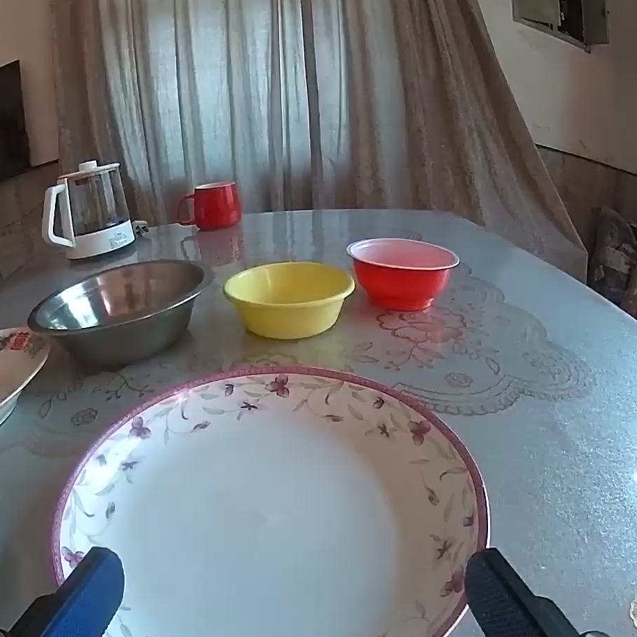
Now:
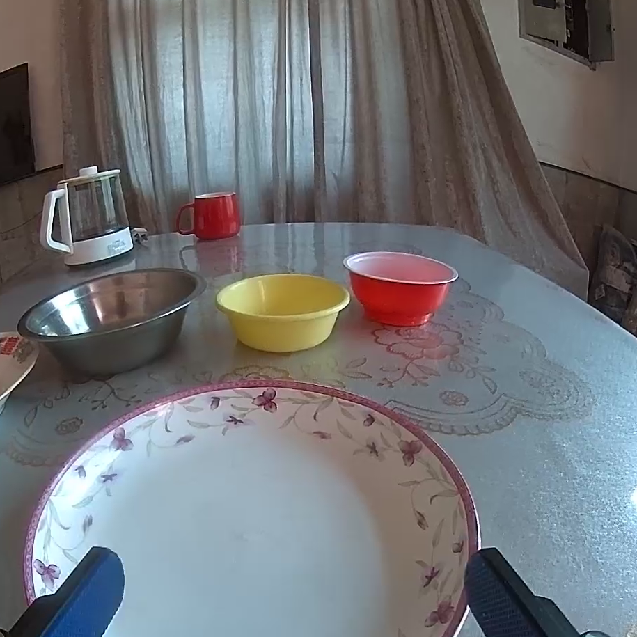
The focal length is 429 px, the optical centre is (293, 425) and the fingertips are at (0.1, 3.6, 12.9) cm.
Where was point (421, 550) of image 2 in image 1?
[433, 524]
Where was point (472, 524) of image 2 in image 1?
[481, 499]
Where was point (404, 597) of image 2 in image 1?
[419, 569]
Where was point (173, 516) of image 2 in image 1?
[194, 501]
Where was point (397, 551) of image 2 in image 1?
[411, 526]
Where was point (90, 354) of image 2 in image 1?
[101, 346]
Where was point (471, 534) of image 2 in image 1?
[481, 508]
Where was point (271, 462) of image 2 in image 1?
[286, 445]
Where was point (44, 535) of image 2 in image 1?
[69, 523]
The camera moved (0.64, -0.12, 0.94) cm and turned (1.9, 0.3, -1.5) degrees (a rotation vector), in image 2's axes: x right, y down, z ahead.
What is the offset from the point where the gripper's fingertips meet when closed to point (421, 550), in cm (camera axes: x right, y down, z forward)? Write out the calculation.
In image 1: (433, 524)
Lens distortion: small
With the camera's turn undone = (433, 524) rotated by (-1.9, -0.3, 1.5) degrees = (429, 543)
Disparity in x = 429 − 421 = 8 px, too small to triangulate
Depth by eye ≈ 18.4 cm
Right of the camera ≈ 5.9 cm
Down from the camera ≈ 5.7 cm
Offset = (right, down, depth) − fingertips = (5.9, 5.7, 18.4) − (0.1, 3.6, 12.9) = (5.8, 2.1, 5.5) cm
Would the fingertips close on that exact spot? no
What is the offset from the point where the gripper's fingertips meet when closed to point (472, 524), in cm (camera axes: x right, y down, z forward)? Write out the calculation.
In image 1: (481, 499)
Lens distortion: too large to triangulate
Depth by eye ≈ 16.9 cm
Right of the camera ≈ 7.7 cm
Down from the camera ≈ 4.3 cm
Offset = (right, down, depth) − fingertips = (7.7, 4.3, 16.9) − (0.1, 3.6, 12.9) = (7.6, 0.7, 4.0) cm
Would the fingertips close on that exact spot? no
